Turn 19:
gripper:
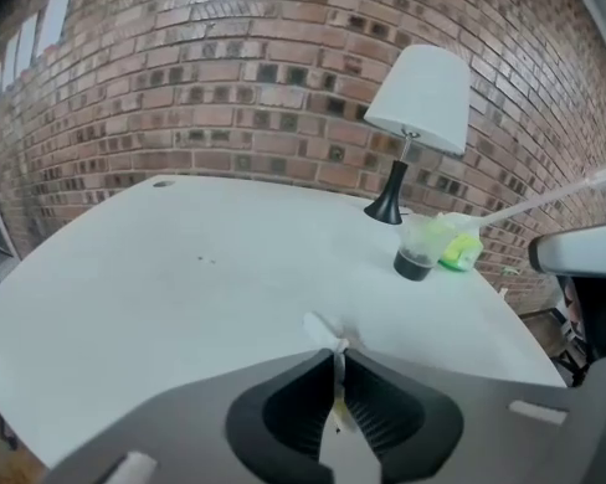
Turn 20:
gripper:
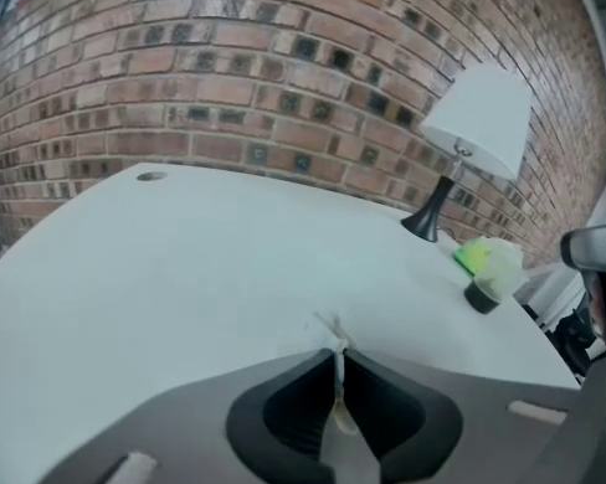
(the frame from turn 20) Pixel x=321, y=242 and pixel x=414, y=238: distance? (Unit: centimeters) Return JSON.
{"estimate_cm": 21.6}
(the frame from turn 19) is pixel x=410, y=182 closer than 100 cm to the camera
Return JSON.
{"estimate": true}
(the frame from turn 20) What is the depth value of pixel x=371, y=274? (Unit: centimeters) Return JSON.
{"estimate_cm": 20.2}
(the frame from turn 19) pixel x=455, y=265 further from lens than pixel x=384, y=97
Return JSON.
{"estimate": false}
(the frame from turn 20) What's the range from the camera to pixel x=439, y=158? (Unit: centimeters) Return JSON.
{"estimate_cm": 42.1}
